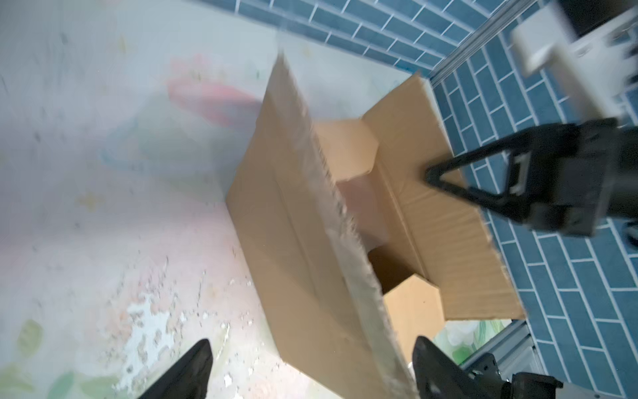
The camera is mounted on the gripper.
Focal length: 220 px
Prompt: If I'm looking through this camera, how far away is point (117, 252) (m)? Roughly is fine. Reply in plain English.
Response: The estimated depth of point (117, 252) from the camera is 0.26m.

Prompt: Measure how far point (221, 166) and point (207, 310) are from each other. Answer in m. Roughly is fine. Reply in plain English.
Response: The segment joining point (221, 166) and point (207, 310) has a length of 0.19m.

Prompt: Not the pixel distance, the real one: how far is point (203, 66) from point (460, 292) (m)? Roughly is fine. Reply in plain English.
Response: Point (203, 66) and point (460, 292) are 0.48m apart.

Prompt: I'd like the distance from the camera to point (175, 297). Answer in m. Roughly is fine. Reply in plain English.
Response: Relative to the camera, point (175, 297) sits at a depth of 0.28m.

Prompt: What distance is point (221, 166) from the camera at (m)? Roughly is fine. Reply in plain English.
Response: From the lens, point (221, 166) is about 0.34m away.

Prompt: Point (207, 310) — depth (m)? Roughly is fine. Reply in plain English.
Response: Measured from the camera, point (207, 310) is 0.29m away.

